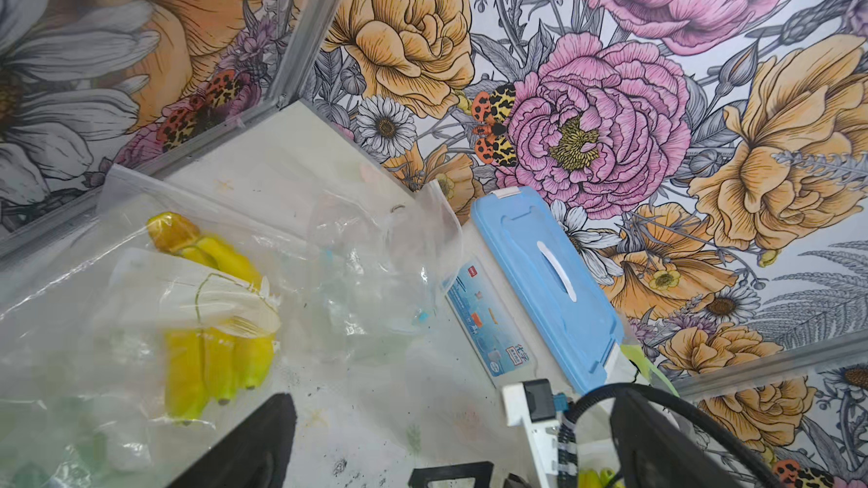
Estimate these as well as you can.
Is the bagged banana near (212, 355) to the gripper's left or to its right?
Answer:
Left.
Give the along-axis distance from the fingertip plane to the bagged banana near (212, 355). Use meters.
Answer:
0.16 m.
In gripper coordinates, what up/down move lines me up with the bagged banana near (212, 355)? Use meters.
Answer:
0.15 m down.
